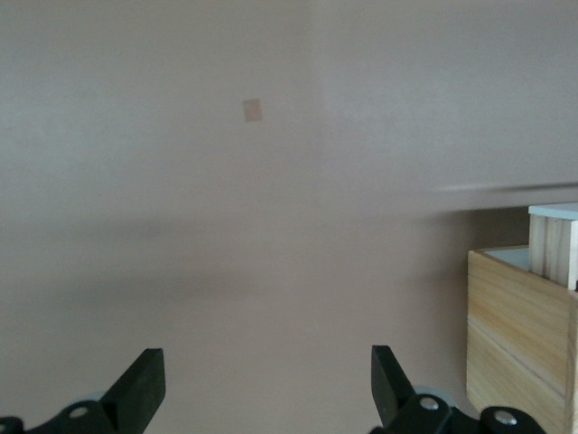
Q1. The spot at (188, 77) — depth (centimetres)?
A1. About 48.6 cm.

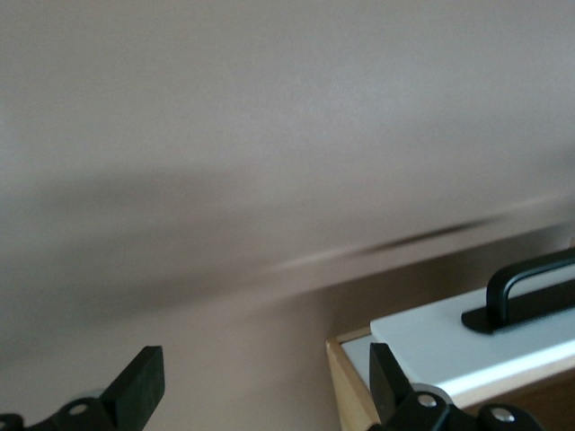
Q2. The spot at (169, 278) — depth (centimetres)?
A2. About 34.1 cm.

